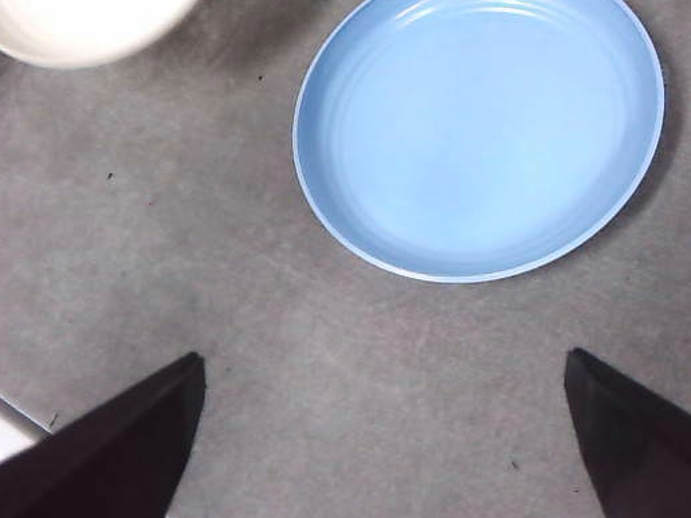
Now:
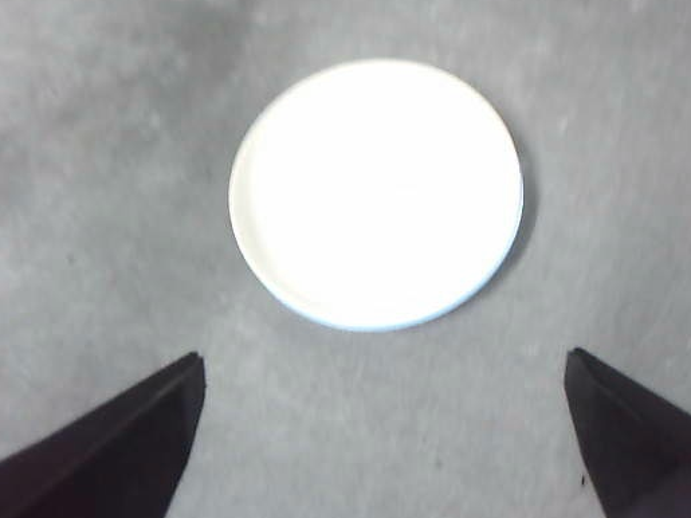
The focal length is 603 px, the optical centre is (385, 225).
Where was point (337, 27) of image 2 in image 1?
out of view
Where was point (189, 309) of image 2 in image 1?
[231, 244]
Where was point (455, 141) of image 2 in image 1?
[566, 44]
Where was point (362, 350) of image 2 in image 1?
[429, 310]
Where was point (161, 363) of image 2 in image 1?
[198, 304]
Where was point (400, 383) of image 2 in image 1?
[473, 354]
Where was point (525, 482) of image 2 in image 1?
hidden
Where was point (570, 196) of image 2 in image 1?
out of view
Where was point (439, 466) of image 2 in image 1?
[517, 464]
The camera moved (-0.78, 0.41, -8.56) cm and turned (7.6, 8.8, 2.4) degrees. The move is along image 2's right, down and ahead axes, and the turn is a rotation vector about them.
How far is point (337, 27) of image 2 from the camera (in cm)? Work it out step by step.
Same point in image 1: out of view, so can't triangulate
Depth: about 53.6 cm
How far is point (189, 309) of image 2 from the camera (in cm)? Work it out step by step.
Same point in image 1: (231, 244)
Lens distortion: small
Corrected for the turn = (231, 244) rotated by (-7.6, -8.8, -2.4) degrees = (127, 337)
Parallax in x = 127 - 189 = -62 px
Pixels from centre = 127 - 385 = -258 px
Depth = (focal length * move right - pixels from centre * move ahead) / parallax = (603 * (-0.78) - (-258) * (-8.56)) / (-62) = (-470.34 - 2208.48) / (-62) = -2678.82 / (-62) = 43.2 cm
